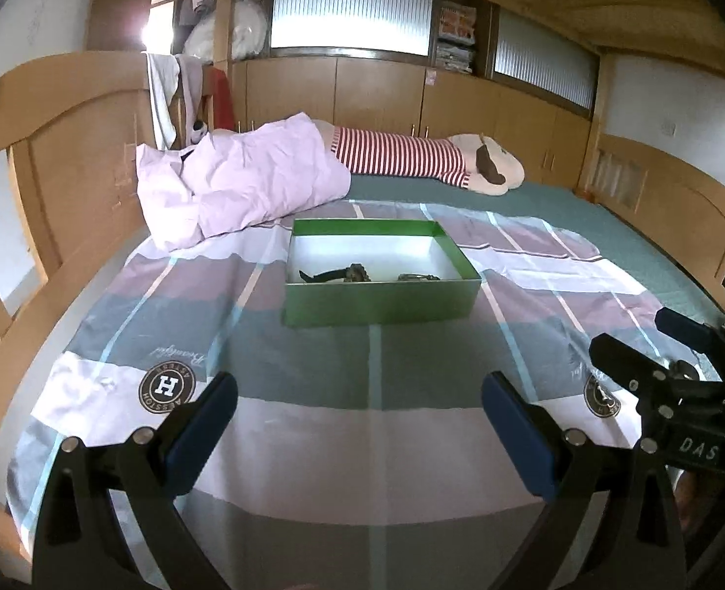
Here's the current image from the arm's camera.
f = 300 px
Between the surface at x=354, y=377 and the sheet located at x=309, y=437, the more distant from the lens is the surface at x=354, y=377.
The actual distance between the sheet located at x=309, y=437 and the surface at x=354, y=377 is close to 0.096 m.
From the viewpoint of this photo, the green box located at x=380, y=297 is 0.398 m away.
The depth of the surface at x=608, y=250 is 0.757 m.
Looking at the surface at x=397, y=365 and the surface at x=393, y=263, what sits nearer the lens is the surface at x=397, y=365.
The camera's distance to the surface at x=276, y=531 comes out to 0.197 m.
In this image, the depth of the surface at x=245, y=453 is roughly 0.256 m.
